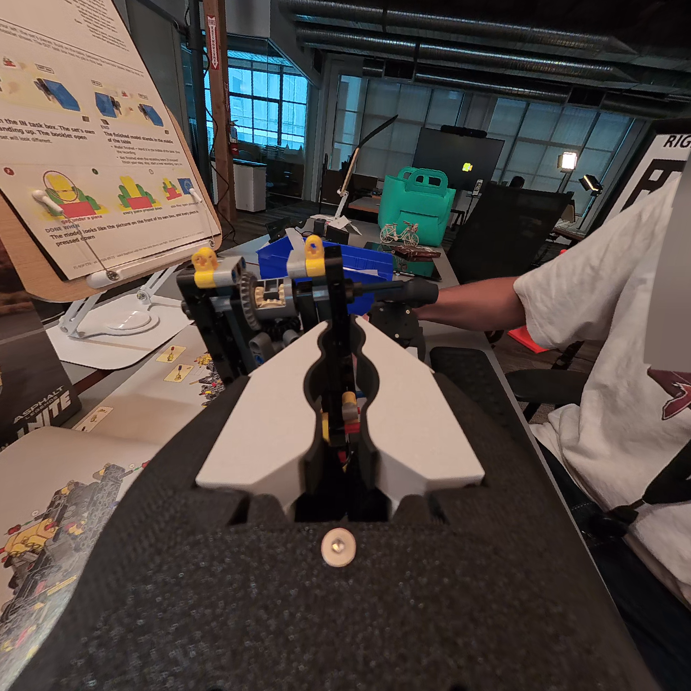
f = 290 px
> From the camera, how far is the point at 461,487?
About 63 mm.
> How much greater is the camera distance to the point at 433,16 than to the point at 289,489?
About 3842 mm.
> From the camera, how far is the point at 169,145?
About 457 mm.
